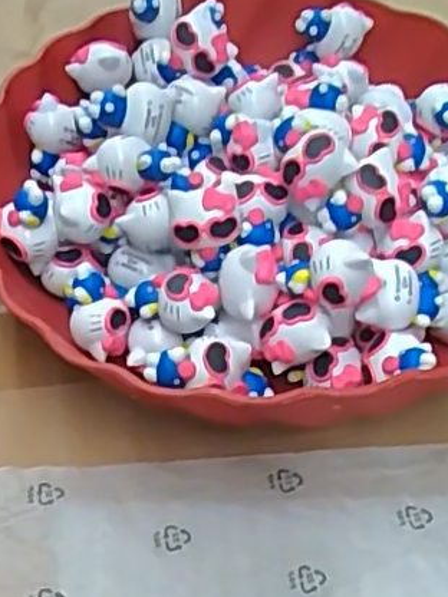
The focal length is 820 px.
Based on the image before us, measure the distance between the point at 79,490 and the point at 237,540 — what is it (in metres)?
0.057

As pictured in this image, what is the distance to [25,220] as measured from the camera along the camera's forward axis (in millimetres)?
304

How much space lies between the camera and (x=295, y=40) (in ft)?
1.362

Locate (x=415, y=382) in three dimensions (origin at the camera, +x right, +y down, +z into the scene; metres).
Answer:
(0.060, 0.027, 0.258)

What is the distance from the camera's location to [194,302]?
28.8cm

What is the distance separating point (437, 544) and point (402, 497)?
20 mm

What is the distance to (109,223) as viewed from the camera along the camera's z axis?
31.7 cm

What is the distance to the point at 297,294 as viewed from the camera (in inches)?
11.24

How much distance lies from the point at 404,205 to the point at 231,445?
0.109 metres

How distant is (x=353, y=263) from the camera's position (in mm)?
270

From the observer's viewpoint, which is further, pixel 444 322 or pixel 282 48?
pixel 282 48

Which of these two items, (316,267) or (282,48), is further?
(282,48)

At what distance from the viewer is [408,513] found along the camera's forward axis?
27.6 cm

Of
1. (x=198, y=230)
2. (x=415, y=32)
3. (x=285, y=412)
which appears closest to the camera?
(x=285, y=412)

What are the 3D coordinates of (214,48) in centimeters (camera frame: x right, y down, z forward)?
(-0.4, -10.3, 35.5)

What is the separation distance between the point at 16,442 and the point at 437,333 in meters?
0.163

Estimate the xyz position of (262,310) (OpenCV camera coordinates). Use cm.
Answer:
(1.4, 0.5, 29.6)

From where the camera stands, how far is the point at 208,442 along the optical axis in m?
0.293

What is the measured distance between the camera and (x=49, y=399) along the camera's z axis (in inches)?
12.00

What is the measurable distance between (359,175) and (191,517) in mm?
137

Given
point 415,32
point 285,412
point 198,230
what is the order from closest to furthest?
point 285,412 < point 198,230 < point 415,32

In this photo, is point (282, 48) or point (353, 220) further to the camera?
point (282, 48)

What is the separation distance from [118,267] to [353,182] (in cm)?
9.7
